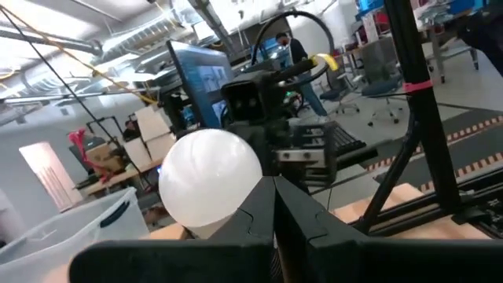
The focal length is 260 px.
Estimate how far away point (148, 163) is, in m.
2.183
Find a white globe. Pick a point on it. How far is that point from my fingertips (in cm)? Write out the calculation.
Where the fingertips would meet: pixel (277, 188), depth: about 11.0 cm
White globe: pixel (210, 176), depth: about 13.0 cm
Forward = object depth - fingertip depth = 13.0 - 11.0 = 2.0 cm
Right of the fingertips: about -3.2 cm
Down from the fingertips: about -0.2 cm
Straight-line distance = sqrt(forward^2 + right^2 + down^2) = sqrt(2.0^2 + (-3.2)^2 + (-0.2)^2) = 3.8 cm
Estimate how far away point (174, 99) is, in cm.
97.9
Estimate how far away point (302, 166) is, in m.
0.267
